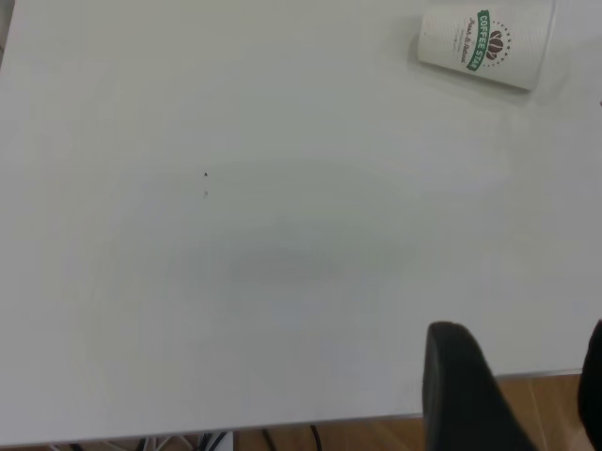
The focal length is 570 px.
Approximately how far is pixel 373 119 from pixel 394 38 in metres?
0.111

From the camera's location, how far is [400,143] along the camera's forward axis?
0.570m

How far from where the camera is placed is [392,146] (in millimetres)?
568

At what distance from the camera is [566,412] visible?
4.185 ft

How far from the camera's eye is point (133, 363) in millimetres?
479

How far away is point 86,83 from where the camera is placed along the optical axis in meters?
0.609

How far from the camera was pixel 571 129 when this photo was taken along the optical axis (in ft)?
1.879

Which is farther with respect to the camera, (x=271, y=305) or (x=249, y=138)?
(x=249, y=138)

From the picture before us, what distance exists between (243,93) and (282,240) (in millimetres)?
175

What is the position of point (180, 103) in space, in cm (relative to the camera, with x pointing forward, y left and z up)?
(59.6, 13.1, 13.3)

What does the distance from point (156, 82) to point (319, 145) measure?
7.42 inches

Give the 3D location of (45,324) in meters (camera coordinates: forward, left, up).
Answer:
(0.495, 0.223, -0.079)

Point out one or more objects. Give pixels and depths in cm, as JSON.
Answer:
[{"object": "cup", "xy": [483, 42], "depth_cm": 54.5}]

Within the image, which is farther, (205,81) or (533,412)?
(533,412)

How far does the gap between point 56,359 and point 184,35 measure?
365 millimetres

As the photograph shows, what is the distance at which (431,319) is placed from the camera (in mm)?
490

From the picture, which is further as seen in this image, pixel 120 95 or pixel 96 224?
pixel 120 95

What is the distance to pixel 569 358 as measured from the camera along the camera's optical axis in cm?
47.4
